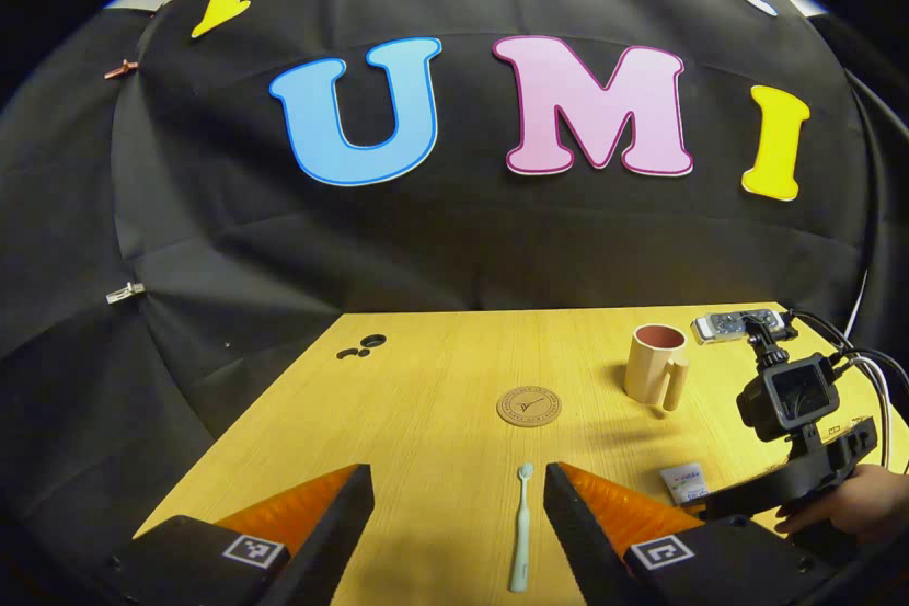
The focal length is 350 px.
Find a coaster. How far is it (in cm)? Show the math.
Location: (528, 407)
Edges: (496, 406), (561, 406)
Span in the image = 561 − 496 = 65 px
Real span ≈ 9.0 cm
Depth = focal length × real span ÷ span in the image = 350 × 9.0 ÷ 65 = 48.5 cm
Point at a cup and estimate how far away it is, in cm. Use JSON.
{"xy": [659, 365], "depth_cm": 39.9}
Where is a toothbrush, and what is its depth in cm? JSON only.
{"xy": [528, 469], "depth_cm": 35.6}
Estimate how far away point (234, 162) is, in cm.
56.6
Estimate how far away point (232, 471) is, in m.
0.347
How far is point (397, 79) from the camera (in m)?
0.472
